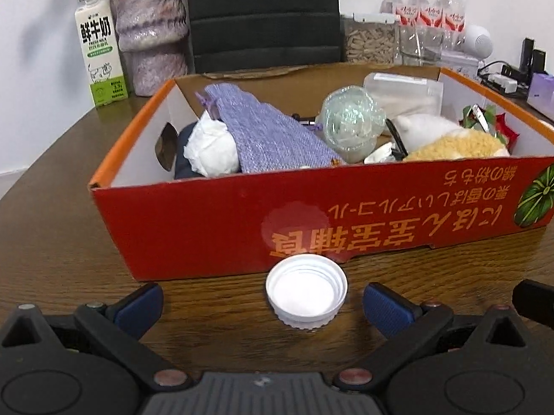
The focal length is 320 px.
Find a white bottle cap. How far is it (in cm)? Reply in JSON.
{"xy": [306, 291], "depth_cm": 15.6}
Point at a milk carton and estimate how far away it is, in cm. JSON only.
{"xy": [101, 51], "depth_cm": 49.3}
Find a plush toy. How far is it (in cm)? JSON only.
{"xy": [457, 140], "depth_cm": 18.9}
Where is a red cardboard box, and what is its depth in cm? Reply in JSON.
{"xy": [351, 216], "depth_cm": 15.9}
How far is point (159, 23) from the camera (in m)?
0.457
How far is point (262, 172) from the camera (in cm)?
13.9
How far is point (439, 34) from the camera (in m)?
0.510
